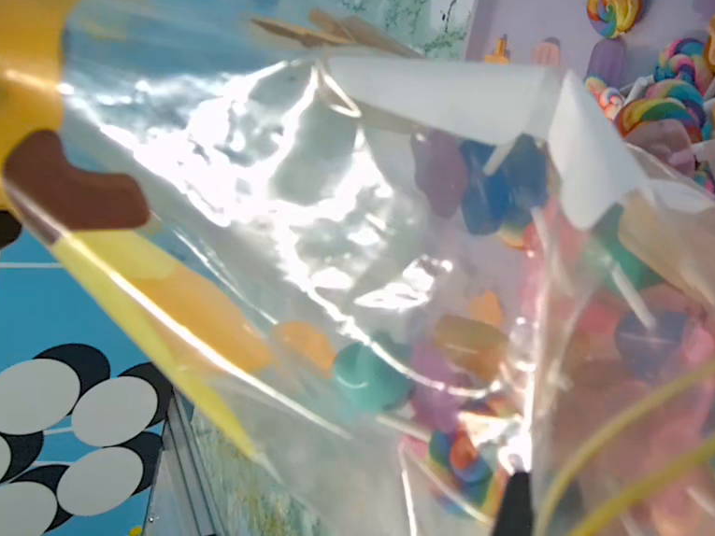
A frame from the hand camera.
The range from the camera to pixel [66, 120] is 11.6 centimetres.
From the camera's viewpoint, the closer of pixel [582, 529] and pixel [190, 365] is pixel [582, 529].
The direct distance between pixel [190, 365] and pixel [78, 352] works out to 69.1 centimetres.
